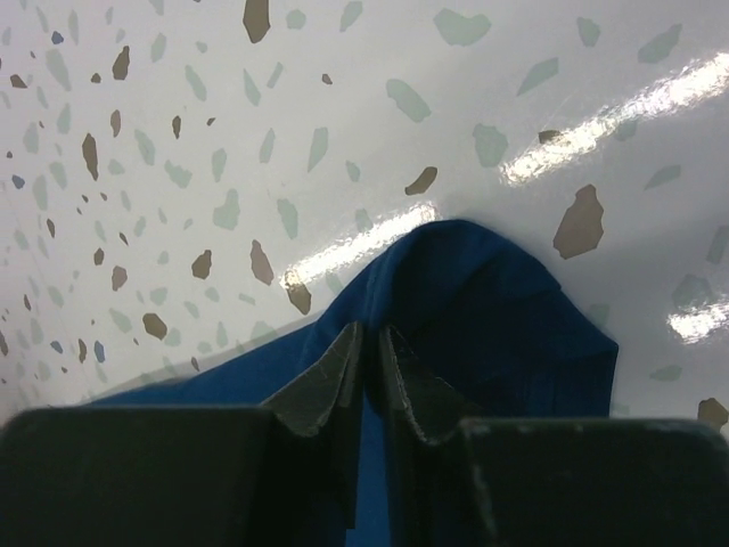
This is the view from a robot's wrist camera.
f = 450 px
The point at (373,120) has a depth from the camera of 16.1 centimetres.
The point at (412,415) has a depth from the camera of 7.4 centimetres.
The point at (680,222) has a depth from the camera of 12.3 centimetres.
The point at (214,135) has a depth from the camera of 20.1 centimetres.
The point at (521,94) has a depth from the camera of 13.5 centimetres.
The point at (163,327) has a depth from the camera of 25.3 centimetres.
